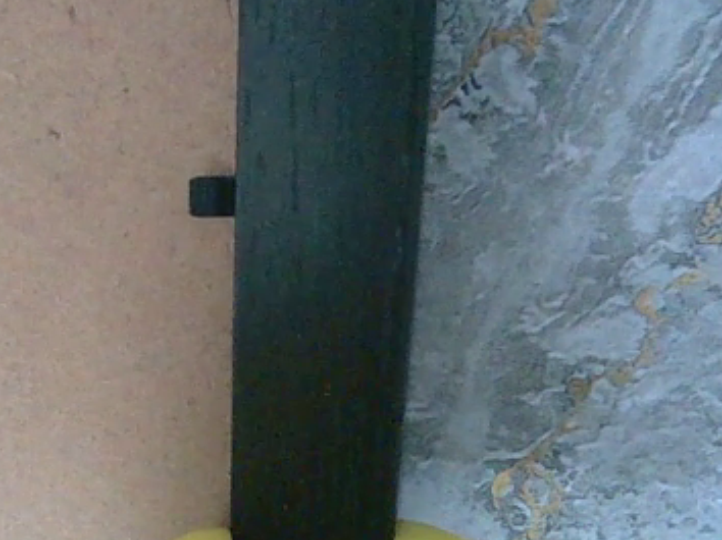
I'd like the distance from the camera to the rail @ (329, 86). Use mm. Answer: 76 mm.
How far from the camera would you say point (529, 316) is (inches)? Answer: 4.1 in.
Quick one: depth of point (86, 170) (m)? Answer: 0.105 m.
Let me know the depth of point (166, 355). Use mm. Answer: 110 mm.
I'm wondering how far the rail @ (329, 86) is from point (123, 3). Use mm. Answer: 39 mm.
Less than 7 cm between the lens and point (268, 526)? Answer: No.
